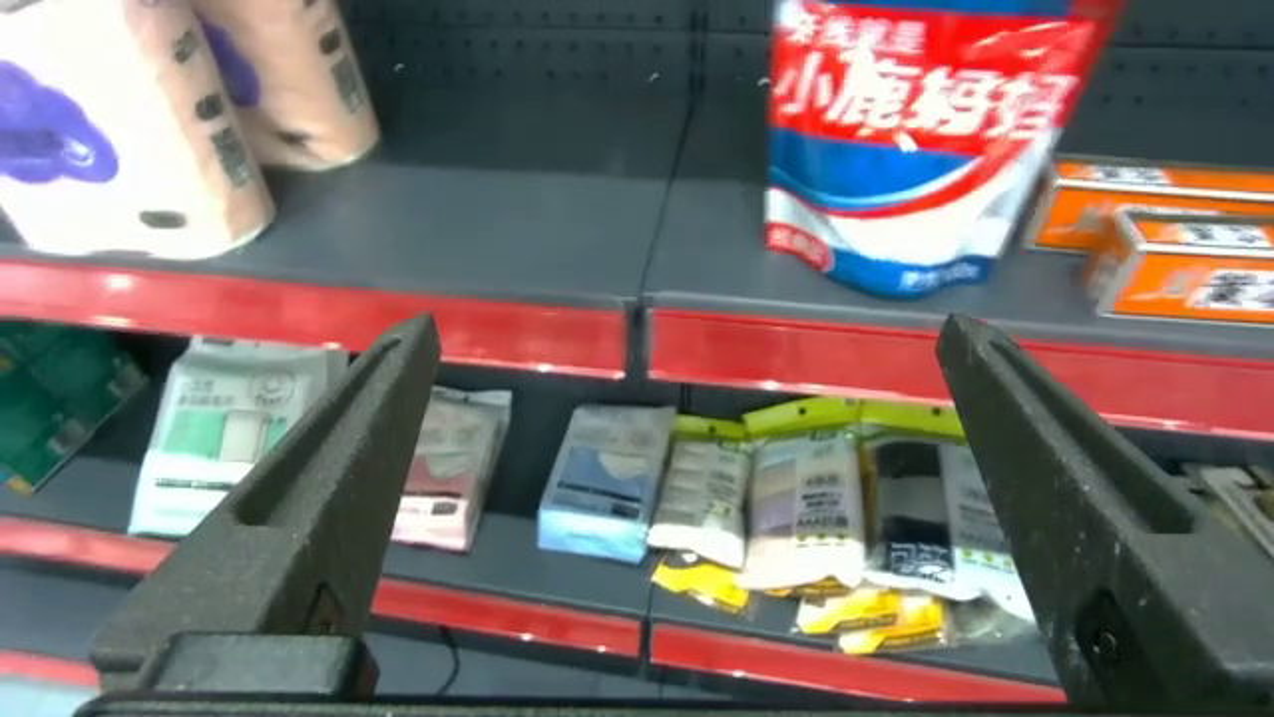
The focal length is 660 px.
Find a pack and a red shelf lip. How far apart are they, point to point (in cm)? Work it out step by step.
Pack: at (926, 90), depth ~ 30.8 cm
Red shelf lip: at (506, 335), depth ~ 37.8 cm
Offset in the image plane ~ 23.8 cm
Depth offset = 37.8 - 30.8 = 7.0 cm
Distance = sqrt(offset in the image plane**2 + depth offset**2) = sqrt(23.8**2 + 7.0**2) = 24.8 cm
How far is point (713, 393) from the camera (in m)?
0.820
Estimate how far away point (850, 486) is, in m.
0.666
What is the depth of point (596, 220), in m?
0.431
